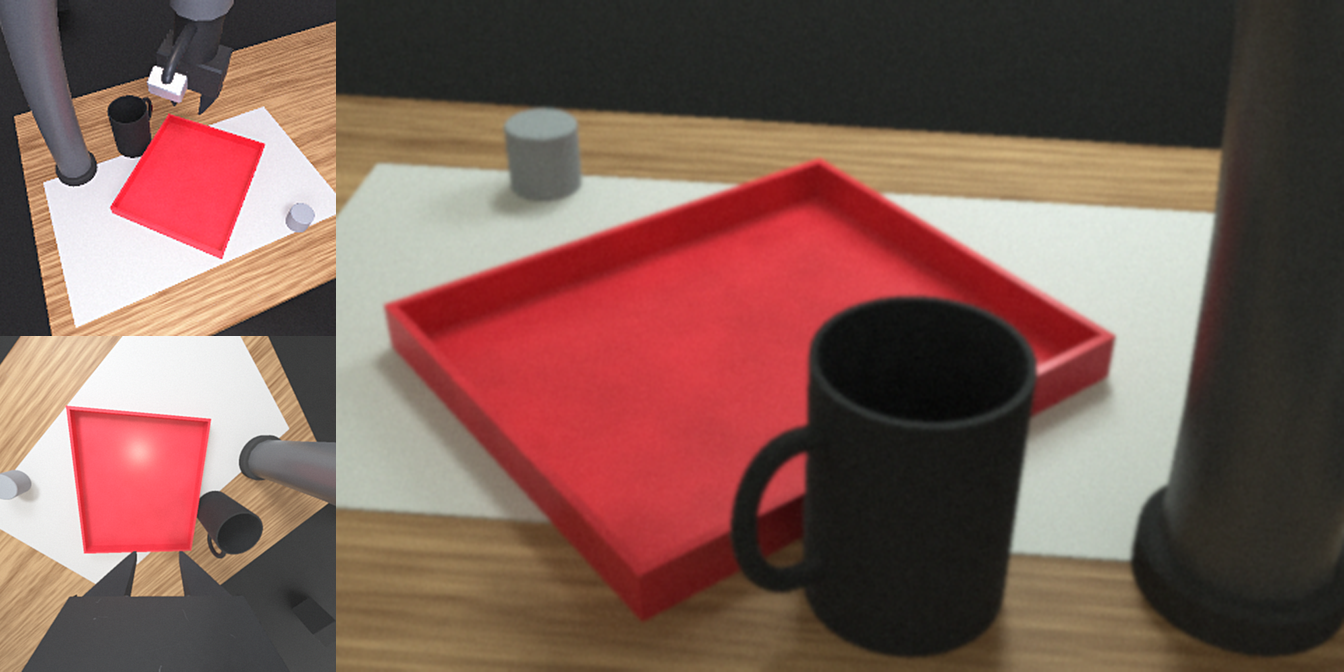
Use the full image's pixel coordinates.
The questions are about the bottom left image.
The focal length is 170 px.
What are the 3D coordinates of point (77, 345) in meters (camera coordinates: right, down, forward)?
(-0.138, -0.239, 0.253)

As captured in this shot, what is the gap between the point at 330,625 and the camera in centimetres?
161.8

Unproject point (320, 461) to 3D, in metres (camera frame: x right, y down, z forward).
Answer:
(0.179, -0.049, 0.207)

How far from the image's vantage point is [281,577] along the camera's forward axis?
5.419ft

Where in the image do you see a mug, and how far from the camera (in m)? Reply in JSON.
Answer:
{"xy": [233, 529], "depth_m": 0.358}

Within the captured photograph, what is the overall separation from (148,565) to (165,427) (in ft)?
1.05

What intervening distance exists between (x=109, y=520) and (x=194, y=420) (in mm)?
258

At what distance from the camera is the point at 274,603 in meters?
1.78

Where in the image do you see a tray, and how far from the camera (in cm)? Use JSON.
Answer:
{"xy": [136, 478], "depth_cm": 33.7}

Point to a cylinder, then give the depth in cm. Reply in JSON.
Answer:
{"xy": [9, 484], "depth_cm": 26.7}

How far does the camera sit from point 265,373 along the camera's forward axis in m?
0.31

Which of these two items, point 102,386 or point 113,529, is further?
point 113,529

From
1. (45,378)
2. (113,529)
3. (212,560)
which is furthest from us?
(212,560)

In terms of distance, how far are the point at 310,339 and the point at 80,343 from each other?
1.33 meters

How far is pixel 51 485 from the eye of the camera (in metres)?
0.32

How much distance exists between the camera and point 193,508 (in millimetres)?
371

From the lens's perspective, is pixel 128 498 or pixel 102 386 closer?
pixel 102 386

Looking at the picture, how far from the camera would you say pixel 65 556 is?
0.38 metres

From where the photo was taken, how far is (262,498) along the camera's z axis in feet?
1.34

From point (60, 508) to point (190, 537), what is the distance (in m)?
0.28
